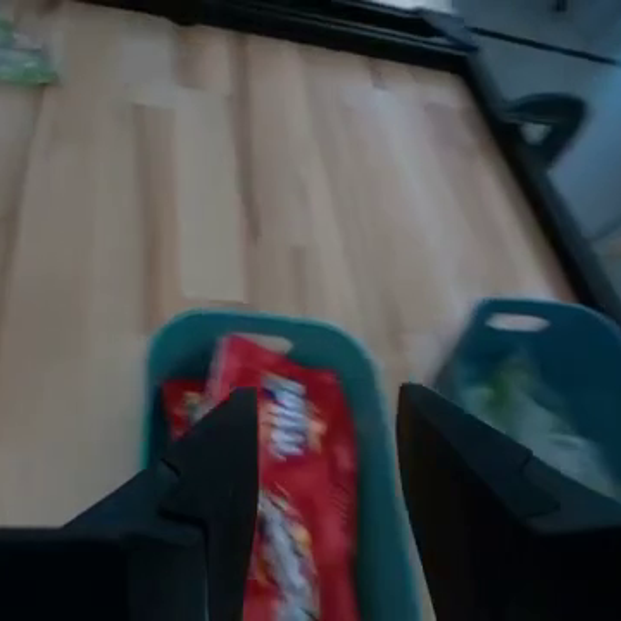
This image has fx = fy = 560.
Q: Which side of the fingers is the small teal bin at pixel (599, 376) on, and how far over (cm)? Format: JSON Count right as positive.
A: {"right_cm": 18.1}
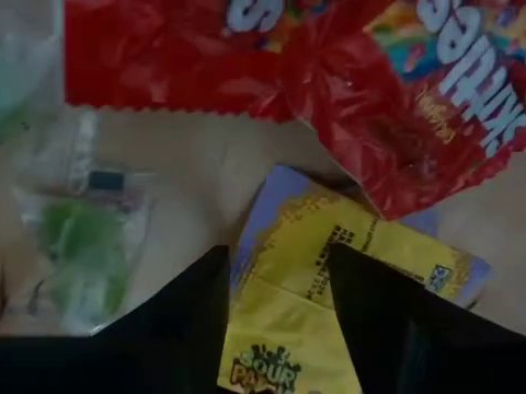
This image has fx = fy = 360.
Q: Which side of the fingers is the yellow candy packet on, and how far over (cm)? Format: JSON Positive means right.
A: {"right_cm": 0.4}
